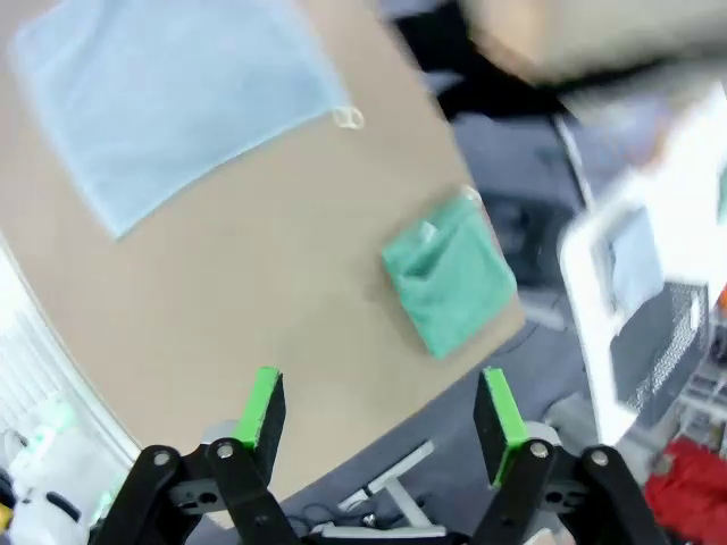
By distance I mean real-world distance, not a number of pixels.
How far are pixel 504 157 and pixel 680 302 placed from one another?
107.7 centimetres

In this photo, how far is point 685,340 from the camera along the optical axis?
842mm

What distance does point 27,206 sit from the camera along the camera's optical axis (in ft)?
1.214

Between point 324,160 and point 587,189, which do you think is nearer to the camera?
point 324,160

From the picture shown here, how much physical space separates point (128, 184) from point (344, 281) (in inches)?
11.75

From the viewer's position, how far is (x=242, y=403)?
1.666 feet

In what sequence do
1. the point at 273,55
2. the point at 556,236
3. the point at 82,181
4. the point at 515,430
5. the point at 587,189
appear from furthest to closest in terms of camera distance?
the point at 587,189 > the point at 556,236 > the point at 273,55 > the point at 82,181 > the point at 515,430

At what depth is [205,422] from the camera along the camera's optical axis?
1.619 feet

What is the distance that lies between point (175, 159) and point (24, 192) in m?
0.205

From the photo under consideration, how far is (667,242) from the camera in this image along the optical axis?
827mm

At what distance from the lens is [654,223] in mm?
793

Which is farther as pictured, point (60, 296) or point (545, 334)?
point (545, 334)

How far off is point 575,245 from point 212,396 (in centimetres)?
65.7

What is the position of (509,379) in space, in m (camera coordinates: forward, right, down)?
(1.888, 0.705, 0.486)

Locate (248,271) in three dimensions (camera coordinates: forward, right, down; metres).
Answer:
(0.487, -0.143, -0.010)

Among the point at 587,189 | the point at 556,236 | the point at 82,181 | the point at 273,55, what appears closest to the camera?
the point at 82,181

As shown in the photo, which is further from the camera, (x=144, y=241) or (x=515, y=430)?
(x=144, y=241)

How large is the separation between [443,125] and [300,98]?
8.21 inches

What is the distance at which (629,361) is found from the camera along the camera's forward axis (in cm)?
79.9

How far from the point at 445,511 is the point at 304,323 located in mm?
1872

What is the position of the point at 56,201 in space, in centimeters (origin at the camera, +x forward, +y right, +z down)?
(38.5, -36.9, -9.4)

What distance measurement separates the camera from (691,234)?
34.60 inches

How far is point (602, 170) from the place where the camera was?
184.2 cm
